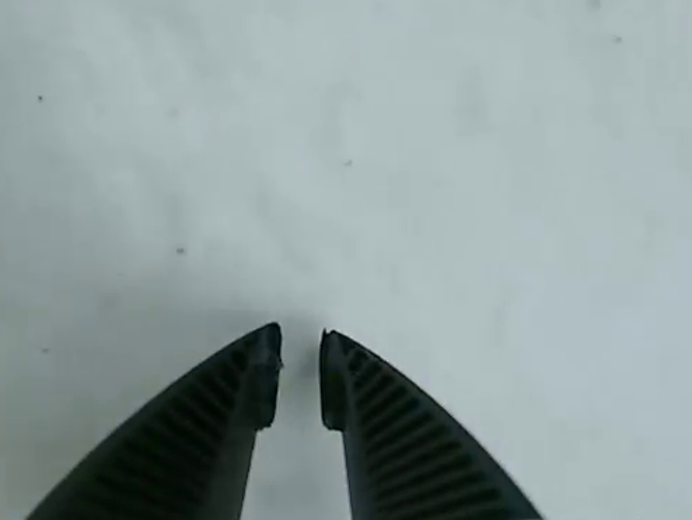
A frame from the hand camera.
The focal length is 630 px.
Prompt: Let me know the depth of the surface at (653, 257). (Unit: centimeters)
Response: Estimated at 15.5 cm.

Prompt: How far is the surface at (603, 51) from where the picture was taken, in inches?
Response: 5.8 in.

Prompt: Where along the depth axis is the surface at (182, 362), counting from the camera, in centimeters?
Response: Depth: 14.8 cm.

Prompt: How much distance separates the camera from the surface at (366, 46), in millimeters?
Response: 144 mm, roughly.

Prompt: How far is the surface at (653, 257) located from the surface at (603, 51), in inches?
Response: ~2.0 in

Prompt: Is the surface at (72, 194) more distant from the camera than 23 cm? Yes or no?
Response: no

